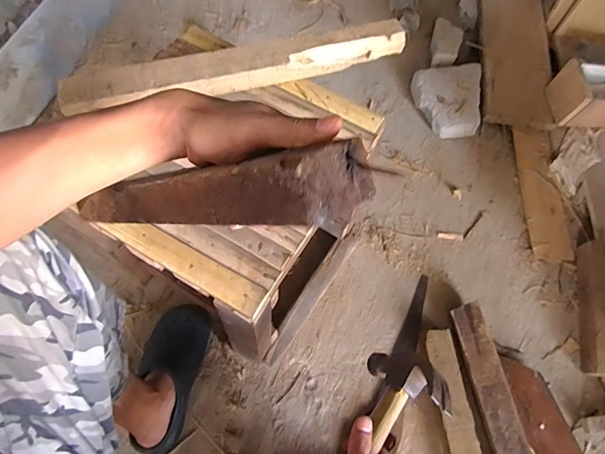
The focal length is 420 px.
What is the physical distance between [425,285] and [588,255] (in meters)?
0.376

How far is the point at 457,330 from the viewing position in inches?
34.08

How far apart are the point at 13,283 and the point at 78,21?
109.0 cm

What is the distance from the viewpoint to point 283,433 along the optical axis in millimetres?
808

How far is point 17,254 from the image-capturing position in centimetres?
46.3

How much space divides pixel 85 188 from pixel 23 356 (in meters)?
0.267

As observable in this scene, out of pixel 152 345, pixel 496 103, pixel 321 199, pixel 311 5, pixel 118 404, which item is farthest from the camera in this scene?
pixel 311 5

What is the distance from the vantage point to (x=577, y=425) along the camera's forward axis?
832 mm

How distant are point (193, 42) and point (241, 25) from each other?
2.192 ft

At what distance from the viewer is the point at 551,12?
120.2 centimetres

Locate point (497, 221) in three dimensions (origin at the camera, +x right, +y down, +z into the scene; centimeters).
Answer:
(47.6, -1.3, 102.2)

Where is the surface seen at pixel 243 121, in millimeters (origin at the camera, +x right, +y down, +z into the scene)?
(-37, -66, 262)

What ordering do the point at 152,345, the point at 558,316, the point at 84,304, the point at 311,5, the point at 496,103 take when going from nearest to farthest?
the point at 84,304 < the point at 152,345 < the point at 558,316 < the point at 496,103 < the point at 311,5

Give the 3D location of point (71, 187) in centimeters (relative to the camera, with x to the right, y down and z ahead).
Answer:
(-16.9, -2.9, 30.6)

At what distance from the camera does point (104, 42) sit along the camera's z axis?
1219mm

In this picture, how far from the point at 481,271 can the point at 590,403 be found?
1.085 ft

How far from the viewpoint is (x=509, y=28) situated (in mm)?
1193

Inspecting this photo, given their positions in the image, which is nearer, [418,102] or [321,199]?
[321,199]

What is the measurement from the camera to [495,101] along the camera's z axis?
3.690 ft

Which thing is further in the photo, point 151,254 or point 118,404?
point 118,404

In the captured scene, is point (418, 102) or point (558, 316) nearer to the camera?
point (558, 316)

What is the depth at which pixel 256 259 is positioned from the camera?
0.543m

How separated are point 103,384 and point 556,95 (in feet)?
3.857
